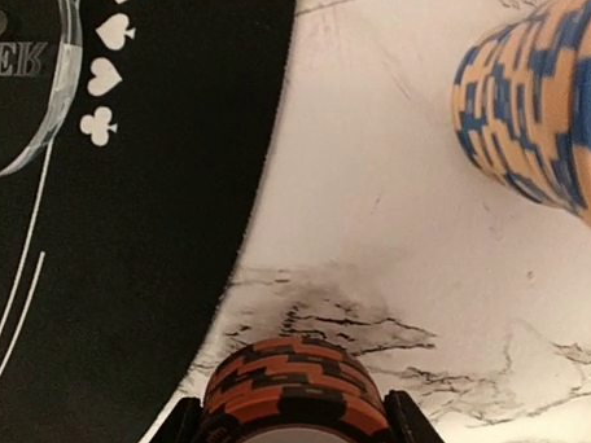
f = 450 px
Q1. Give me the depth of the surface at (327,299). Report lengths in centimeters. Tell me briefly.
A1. The surface at (327,299) is at a depth of 10.6 cm.

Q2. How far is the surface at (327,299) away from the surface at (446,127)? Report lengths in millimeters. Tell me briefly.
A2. The straight-line distance between the surface at (327,299) and the surface at (446,127) is 49 mm.

